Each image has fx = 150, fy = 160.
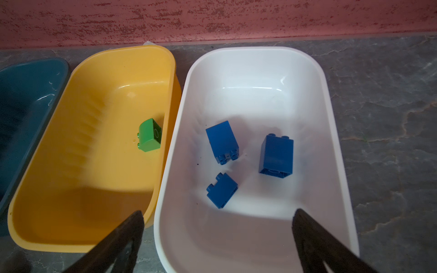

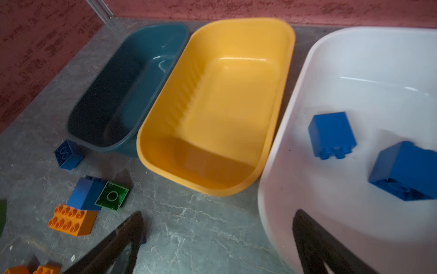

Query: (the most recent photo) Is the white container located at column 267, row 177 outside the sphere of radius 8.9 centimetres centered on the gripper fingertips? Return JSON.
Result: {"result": false}
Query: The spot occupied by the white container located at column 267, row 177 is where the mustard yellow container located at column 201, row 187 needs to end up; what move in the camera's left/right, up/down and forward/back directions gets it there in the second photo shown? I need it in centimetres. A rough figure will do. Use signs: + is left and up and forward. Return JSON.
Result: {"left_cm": -6, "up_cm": 1, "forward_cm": -1}
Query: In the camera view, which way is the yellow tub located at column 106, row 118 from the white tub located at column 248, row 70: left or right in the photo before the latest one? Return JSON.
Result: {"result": "left"}
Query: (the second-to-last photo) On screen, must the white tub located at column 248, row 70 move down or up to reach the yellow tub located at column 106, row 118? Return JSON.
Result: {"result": "down"}
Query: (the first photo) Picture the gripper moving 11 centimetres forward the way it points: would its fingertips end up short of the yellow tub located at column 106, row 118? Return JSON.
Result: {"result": true}
